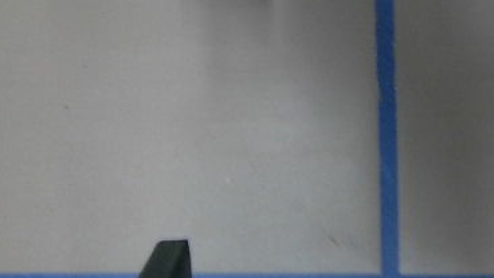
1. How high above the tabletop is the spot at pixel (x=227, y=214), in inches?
Its height is 0.0 in.
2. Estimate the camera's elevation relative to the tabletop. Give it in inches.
The camera is at 13.2 in.
